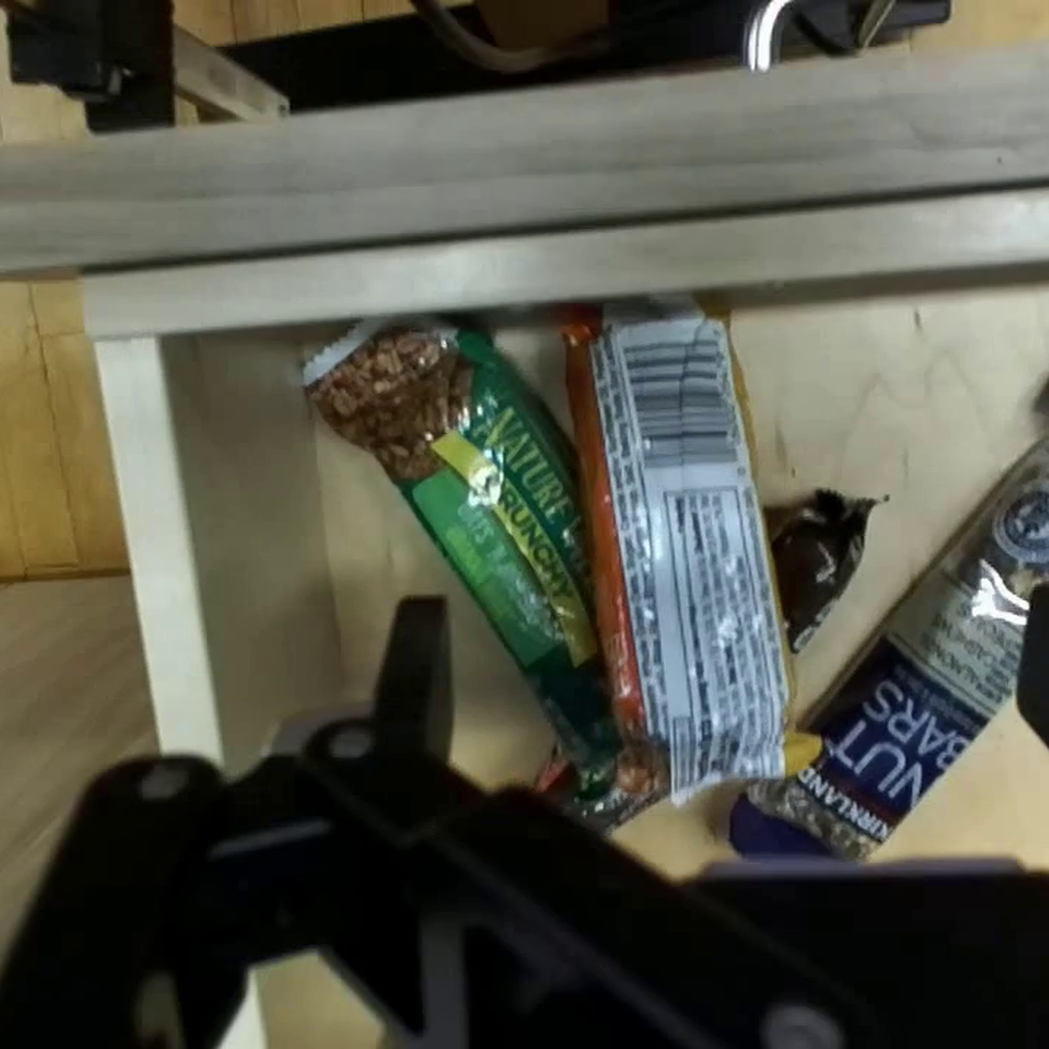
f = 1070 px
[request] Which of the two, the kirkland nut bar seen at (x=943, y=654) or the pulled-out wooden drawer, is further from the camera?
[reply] The kirkland nut bar
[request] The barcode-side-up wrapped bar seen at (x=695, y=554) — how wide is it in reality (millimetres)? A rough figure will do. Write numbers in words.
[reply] Thirty-nine millimetres
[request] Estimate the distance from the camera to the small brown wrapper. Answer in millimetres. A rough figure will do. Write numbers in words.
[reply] Two hundred seventy-three millimetres
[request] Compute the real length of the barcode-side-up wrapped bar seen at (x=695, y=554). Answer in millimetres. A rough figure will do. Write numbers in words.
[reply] One hundred seven millimetres
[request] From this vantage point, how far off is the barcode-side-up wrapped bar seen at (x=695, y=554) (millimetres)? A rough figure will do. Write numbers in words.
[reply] Two hundred thirty-eight millimetres
